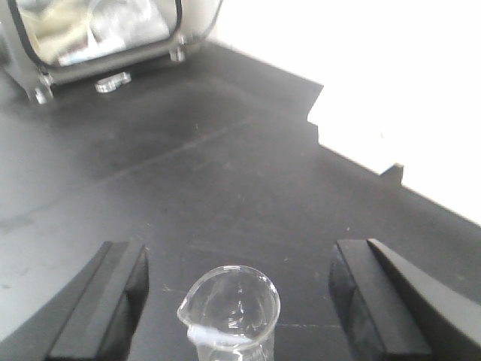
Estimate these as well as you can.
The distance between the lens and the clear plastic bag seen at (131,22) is 97.3 centimetres.
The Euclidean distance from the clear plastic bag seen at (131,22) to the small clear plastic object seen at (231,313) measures 86.2 centimetres.
